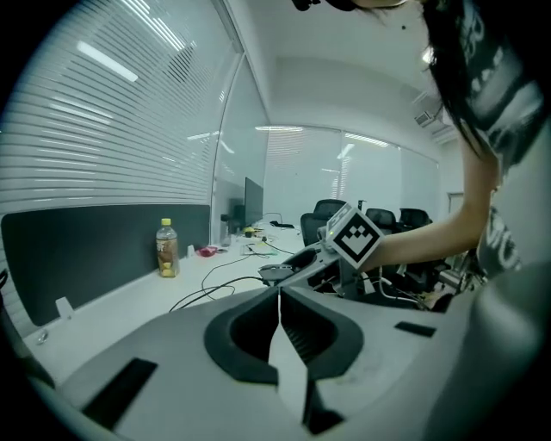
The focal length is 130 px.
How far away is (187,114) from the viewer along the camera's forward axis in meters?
0.438

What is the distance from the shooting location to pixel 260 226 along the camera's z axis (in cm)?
156.9

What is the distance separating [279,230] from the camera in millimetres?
1497

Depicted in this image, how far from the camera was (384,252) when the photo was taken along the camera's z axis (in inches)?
6.76

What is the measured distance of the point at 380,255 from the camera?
17.4 cm

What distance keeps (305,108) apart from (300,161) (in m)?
1.009

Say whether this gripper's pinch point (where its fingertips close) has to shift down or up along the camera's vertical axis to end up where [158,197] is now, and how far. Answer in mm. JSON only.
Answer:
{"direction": "up", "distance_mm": 144}

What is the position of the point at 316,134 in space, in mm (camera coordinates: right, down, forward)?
(645, -1402, 1846)

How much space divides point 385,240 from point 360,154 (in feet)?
7.479

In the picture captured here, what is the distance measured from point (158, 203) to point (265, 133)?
191.3 centimetres

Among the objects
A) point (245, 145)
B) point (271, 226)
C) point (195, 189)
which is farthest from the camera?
point (271, 226)

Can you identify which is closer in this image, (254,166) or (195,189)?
(195,189)

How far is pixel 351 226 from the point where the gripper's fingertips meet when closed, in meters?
0.116

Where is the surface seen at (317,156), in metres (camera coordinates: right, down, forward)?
(0.636, -1.014, 1.875)

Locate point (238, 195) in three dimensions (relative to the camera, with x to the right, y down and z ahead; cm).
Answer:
(-35.3, -23.1, 117.5)

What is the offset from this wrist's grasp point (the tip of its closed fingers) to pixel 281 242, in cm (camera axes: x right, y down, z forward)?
(3.3, 11.7, 89.4)

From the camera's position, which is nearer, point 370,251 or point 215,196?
point 370,251

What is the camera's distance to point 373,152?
1737mm

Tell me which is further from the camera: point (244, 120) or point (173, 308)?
point (244, 120)

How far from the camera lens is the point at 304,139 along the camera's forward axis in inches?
74.05

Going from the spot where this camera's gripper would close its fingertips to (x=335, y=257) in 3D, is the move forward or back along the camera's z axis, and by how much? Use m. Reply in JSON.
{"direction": "forward", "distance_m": 0.071}

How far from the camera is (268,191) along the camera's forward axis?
2.019 meters

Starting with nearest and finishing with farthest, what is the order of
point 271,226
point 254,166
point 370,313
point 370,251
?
1. point 370,313
2. point 370,251
3. point 254,166
4. point 271,226

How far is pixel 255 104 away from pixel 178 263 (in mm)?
1709

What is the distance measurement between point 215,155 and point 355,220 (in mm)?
864

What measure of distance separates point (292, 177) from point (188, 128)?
163.5cm

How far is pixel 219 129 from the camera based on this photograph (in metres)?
0.705
